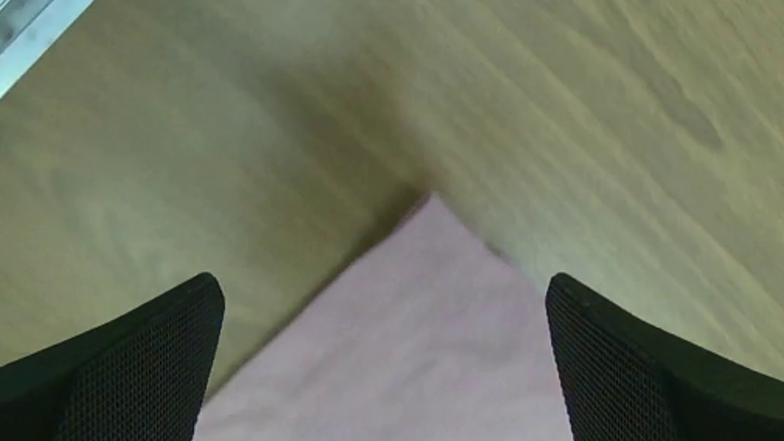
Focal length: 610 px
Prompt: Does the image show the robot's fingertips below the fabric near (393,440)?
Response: No.

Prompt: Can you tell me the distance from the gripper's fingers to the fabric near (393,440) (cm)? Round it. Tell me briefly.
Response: Something like 10 centimetres.

